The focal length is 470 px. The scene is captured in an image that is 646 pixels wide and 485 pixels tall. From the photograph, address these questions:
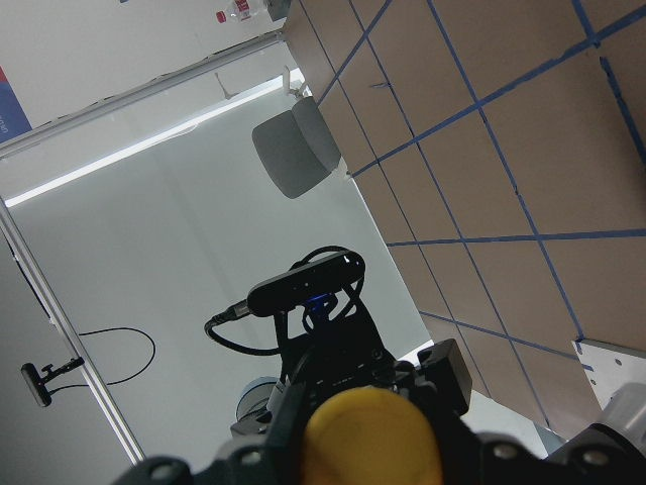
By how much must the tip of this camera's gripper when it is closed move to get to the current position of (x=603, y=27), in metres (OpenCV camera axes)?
(0.288, -0.289, 0.343)

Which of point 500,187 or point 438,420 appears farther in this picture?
point 500,187

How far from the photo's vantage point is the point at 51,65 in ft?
7.871

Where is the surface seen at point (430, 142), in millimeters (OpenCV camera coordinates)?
(211, -200, 942)

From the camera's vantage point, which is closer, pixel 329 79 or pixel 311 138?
pixel 329 79

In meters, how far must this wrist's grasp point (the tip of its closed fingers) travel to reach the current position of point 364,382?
0.102

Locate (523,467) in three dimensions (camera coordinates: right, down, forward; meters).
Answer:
(0.044, 0.050, 0.105)

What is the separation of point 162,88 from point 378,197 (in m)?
0.689

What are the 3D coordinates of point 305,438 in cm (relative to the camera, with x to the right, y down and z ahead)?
(-0.5, 5.4, 13.0)

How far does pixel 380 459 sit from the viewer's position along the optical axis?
0.123 meters

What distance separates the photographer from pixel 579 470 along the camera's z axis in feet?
0.335

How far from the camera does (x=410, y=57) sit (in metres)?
0.860

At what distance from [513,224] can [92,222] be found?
6.990 ft

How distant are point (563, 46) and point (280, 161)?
1.752 metres

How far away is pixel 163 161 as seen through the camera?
2394 millimetres

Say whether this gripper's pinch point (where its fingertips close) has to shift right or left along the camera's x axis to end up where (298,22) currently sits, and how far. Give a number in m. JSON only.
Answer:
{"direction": "left", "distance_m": 0.084}

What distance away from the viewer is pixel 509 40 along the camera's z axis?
631mm

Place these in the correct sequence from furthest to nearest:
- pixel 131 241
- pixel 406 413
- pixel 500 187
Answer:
1. pixel 131 241
2. pixel 500 187
3. pixel 406 413

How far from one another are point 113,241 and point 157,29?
114.9 cm

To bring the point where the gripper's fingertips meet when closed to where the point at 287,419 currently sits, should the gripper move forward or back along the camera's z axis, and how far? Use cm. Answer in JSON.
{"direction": "back", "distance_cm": 2.8}

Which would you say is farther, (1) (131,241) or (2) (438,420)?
(1) (131,241)

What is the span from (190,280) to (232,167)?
0.631 meters

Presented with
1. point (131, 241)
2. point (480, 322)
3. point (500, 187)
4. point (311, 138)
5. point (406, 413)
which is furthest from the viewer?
point (131, 241)

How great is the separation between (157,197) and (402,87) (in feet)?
5.828

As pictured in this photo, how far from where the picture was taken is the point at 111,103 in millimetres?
1313

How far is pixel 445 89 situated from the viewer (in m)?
0.812

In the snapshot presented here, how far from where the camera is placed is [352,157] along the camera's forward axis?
137.2cm
